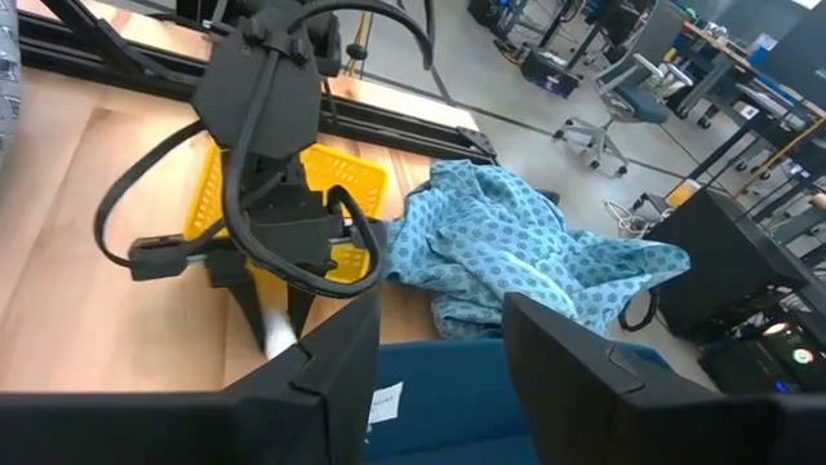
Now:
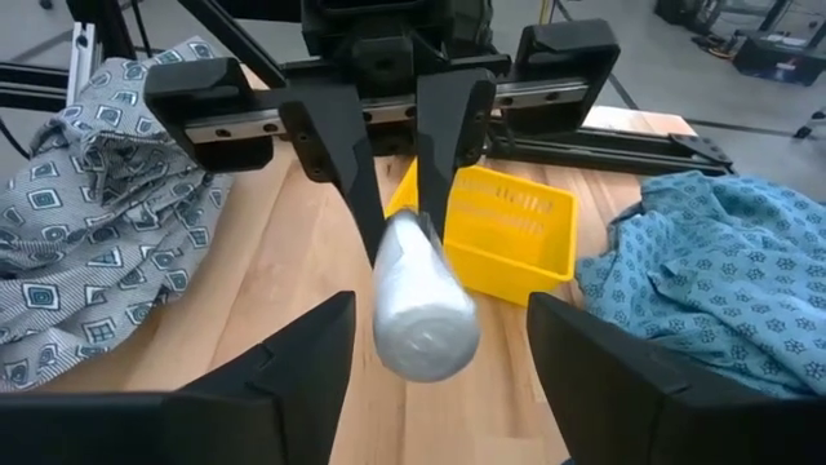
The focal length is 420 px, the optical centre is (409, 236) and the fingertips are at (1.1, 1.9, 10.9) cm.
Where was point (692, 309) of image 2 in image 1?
[451, 261]
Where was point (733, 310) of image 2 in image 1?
[474, 261]
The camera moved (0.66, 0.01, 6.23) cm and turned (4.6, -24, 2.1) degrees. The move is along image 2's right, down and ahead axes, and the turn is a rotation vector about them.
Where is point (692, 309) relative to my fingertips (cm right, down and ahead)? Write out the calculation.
Match in image 1: (451, 261)
Lens distortion: too large to triangulate
Depth by eye ≈ 28.5 cm
Right of the camera ≈ 19.4 cm
Down from the camera ≈ 5.0 cm
Offset = (right, down, depth) - fingertips = (19.4, 5.0, 28.5) - (1.1, 1.9, 10.9) = (18.3, 3.1, 17.6) cm
Would closing now pinch that exact spot? no
